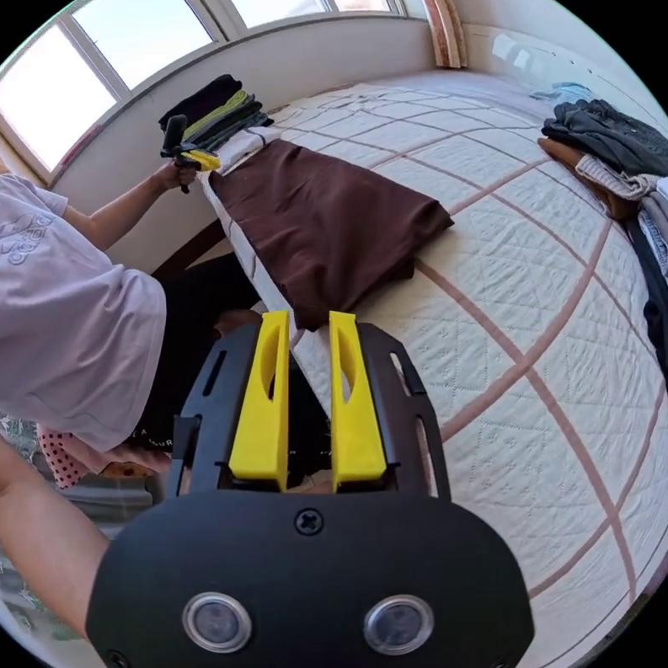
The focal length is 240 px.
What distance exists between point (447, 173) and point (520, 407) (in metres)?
0.36

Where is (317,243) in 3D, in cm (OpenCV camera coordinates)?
(-2.0, -11.8, 29.4)

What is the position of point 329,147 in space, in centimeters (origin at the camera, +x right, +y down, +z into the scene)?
(-0.2, -43.6, 45.8)

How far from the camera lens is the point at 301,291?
0.797 feet

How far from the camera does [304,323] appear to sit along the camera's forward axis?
238 millimetres

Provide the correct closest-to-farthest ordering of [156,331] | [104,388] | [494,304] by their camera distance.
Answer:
[494,304] < [104,388] < [156,331]

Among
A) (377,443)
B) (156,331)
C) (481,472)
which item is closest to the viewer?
(377,443)

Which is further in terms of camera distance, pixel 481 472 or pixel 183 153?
pixel 183 153

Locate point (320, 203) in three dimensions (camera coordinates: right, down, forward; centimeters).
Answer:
(-1.7, -19.3, 32.1)

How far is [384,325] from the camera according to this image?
233mm

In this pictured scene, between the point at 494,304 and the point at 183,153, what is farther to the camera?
the point at 183,153

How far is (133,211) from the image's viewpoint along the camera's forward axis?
0.43 meters

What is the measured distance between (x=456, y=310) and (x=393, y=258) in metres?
0.09

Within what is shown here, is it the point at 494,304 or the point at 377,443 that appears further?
the point at 494,304

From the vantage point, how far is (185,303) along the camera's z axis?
483 mm

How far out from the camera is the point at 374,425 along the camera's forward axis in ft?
0.23

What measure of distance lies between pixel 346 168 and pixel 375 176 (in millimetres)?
64

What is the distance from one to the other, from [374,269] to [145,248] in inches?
67.62

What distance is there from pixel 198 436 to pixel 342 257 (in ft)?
0.78

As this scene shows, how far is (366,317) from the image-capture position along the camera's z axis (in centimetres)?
24.4

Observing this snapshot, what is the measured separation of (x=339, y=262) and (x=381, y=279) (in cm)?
5.1

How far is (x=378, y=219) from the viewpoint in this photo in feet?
0.93

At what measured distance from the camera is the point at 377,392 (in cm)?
8.2
